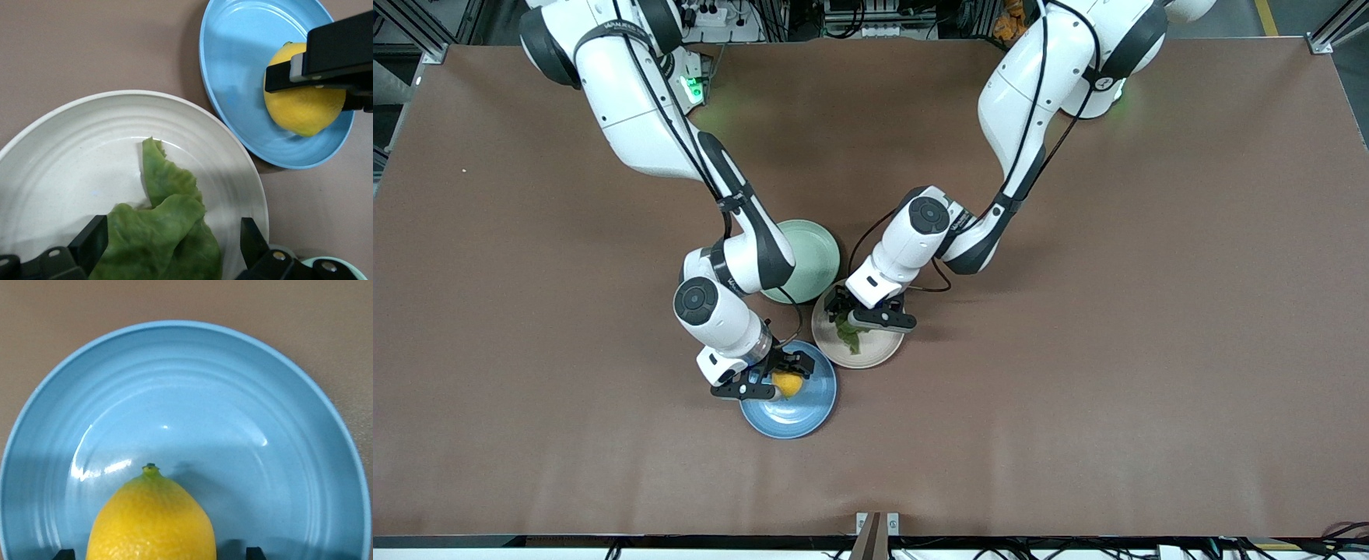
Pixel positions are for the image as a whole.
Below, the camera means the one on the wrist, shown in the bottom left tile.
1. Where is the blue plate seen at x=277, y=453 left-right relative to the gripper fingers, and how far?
2.5 in to the right
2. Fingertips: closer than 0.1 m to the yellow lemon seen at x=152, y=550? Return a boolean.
true
